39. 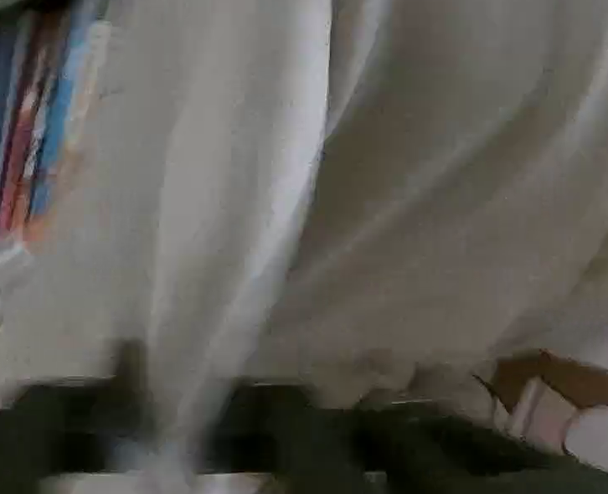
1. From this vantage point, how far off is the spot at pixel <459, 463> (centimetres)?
8.2
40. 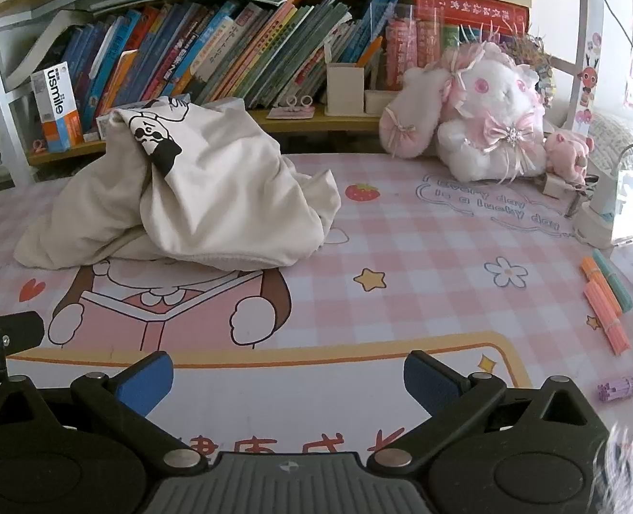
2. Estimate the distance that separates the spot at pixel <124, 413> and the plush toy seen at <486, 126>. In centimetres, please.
43.6
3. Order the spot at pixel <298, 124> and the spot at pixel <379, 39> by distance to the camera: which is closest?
spot at pixel <379, 39>
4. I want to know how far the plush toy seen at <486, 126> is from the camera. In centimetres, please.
37.3
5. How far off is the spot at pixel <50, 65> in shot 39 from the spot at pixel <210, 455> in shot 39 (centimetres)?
40.4
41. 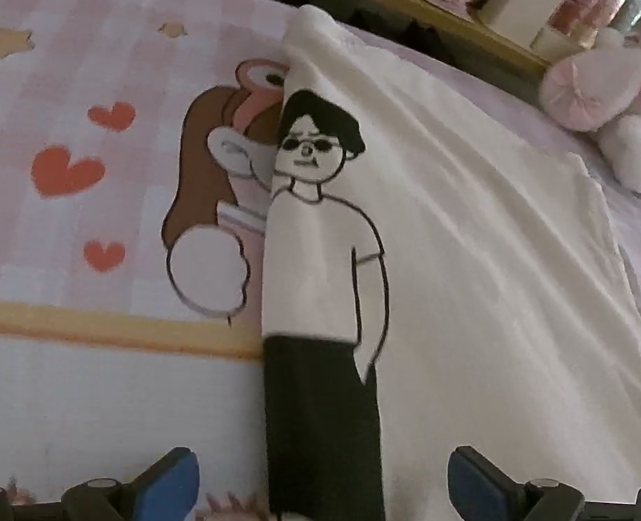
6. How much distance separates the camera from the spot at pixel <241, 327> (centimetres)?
19.7
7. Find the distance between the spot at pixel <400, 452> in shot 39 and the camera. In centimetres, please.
8.2
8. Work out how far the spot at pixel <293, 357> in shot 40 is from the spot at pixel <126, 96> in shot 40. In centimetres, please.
50.7
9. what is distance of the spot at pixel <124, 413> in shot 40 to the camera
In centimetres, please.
6.2
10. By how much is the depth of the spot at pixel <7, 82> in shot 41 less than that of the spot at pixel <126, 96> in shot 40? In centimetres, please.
24.9
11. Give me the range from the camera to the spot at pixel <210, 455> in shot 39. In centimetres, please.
9.6
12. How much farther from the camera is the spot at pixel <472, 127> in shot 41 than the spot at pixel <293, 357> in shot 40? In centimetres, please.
10.3
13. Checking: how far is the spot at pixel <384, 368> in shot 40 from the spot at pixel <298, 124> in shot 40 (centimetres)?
36.6
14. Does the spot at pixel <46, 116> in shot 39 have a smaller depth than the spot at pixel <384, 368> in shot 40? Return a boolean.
false
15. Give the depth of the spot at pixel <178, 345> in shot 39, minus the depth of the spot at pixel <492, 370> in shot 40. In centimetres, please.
-11.0
